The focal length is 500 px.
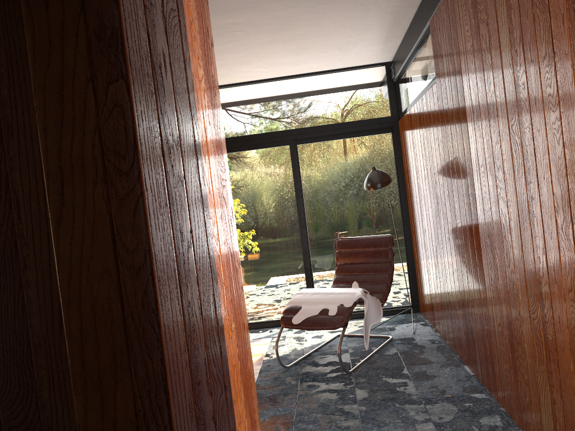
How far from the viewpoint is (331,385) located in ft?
11.1

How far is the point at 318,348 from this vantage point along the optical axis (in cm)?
425

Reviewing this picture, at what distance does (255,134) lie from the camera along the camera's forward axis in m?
5.17

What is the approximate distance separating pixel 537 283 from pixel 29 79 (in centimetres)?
201

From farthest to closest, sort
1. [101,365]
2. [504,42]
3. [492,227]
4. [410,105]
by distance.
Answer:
[410,105] → [492,227] → [504,42] → [101,365]

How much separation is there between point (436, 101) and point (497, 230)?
1.25 meters

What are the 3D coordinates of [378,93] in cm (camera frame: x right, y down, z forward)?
(93, -125, 508)

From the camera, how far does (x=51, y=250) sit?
1.38 metres

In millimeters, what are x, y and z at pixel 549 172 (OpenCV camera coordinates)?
(978, -160, 1859)

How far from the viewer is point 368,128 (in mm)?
5080

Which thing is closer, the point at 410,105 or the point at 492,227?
the point at 492,227

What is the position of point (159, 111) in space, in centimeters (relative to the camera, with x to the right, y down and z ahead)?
(-22, -18, 88)

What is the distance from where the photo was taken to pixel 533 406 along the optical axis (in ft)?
7.56

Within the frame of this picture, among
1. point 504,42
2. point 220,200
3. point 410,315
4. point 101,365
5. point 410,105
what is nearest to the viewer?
point 101,365

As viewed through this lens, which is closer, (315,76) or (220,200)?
(220,200)

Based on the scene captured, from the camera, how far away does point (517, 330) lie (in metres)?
2.39

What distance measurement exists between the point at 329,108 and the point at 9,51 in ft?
13.1

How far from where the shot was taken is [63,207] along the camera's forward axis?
0.76m

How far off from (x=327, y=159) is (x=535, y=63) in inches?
132

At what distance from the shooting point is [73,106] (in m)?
0.75

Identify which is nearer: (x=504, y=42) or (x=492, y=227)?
(x=504, y=42)

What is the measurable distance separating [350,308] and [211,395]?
2.73m

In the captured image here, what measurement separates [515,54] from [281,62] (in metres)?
2.86
